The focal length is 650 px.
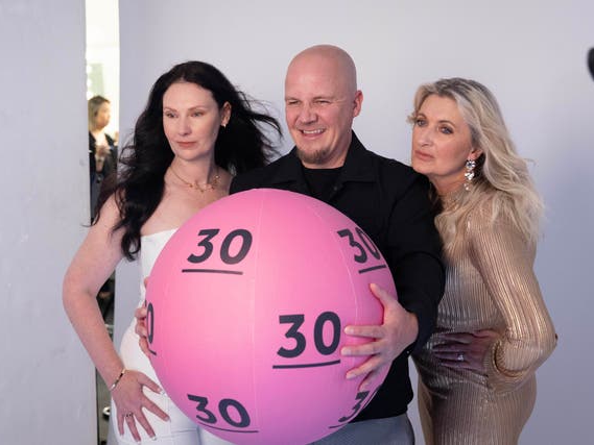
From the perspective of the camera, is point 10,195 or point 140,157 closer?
point 140,157

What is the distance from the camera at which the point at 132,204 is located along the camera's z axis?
184 cm

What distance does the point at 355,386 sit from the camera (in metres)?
1.23

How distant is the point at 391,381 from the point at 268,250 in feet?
1.95

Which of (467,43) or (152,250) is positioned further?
(467,43)

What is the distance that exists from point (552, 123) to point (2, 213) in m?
2.13

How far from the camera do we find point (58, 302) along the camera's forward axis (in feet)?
8.95

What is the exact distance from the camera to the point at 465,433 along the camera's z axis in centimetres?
174

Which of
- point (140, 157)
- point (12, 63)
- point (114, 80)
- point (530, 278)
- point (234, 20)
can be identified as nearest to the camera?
point (530, 278)

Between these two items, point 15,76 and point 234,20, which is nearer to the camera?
point 15,76

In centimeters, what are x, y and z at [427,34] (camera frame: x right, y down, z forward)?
(53, -76, 265)

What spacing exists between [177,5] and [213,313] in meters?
2.16

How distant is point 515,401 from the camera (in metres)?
1.74

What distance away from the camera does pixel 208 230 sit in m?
1.27

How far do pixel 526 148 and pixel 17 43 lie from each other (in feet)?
6.56

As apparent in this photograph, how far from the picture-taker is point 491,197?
5.59 ft

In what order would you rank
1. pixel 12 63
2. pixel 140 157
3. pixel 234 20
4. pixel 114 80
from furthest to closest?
pixel 114 80, pixel 234 20, pixel 12 63, pixel 140 157

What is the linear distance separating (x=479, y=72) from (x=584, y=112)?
1.38 ft

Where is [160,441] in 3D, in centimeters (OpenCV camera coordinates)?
(-36, 58, 170)

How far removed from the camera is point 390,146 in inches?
109

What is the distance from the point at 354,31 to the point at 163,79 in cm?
111

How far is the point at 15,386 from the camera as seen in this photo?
2.56 metres

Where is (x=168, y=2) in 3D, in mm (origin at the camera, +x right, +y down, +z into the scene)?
(-586, -1005, 2957)
